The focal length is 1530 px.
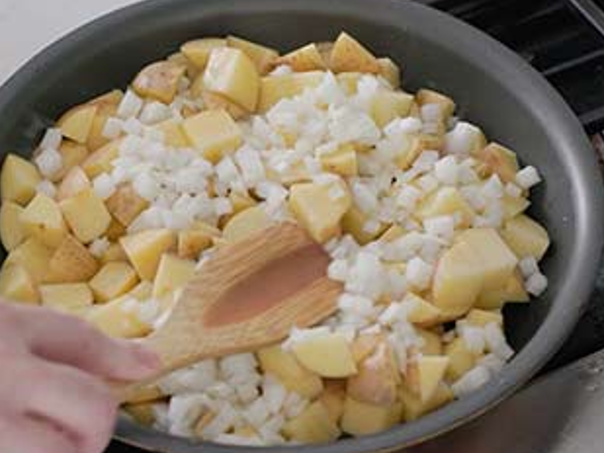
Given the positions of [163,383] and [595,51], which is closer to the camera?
[163,383]

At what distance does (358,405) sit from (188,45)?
0.98ft

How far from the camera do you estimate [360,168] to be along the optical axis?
1005mm

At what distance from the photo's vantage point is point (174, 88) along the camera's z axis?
1030 millimetres

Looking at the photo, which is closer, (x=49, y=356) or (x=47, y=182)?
(x=49, y=356)

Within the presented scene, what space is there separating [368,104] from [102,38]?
0.18m

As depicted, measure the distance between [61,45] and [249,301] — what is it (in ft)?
0.77

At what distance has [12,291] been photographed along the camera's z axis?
0.93m

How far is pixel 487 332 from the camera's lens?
925 millimetres

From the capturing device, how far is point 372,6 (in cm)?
105

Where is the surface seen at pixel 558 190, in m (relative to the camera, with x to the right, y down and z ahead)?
(0.16, -0.02, 0.99)

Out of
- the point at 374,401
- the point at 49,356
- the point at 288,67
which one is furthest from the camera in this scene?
the point at 288,67

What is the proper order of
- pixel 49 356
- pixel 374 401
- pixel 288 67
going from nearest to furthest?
pixel 49 356 → pixel 374 401 → pixel 288 67

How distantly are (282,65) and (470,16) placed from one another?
19 centimetres

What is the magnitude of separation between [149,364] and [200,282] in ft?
0.45

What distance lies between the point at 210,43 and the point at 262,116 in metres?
0.06

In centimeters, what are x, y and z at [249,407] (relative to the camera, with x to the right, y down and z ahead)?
(-3, 11, 89)

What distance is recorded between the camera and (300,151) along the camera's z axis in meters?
1.00

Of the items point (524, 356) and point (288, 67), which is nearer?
point (524, 356)

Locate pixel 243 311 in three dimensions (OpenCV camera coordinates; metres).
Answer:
(-0.03, 0.05, 0.90)

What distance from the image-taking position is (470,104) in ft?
3.44

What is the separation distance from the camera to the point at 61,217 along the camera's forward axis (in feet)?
3.14

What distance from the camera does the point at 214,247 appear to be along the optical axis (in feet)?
3.11
